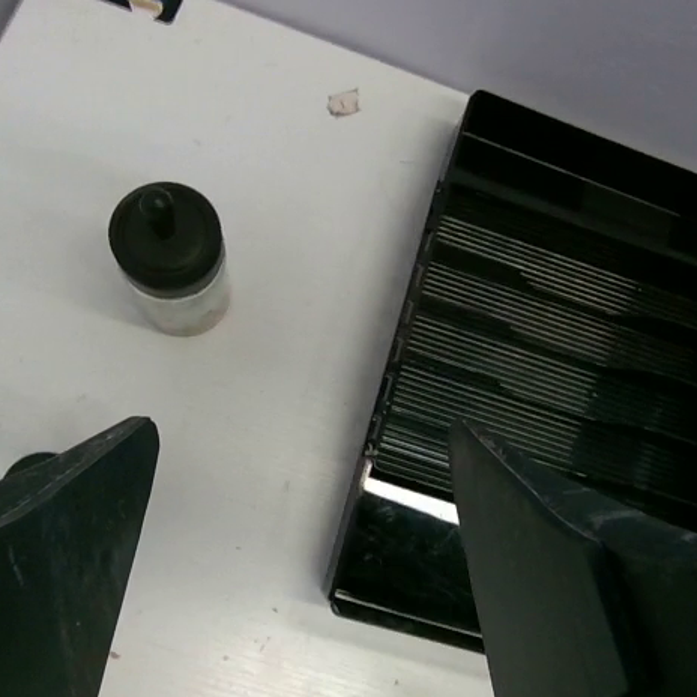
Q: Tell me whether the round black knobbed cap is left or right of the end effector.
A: Left
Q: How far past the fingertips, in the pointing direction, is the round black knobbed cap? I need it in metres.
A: 0.171 m
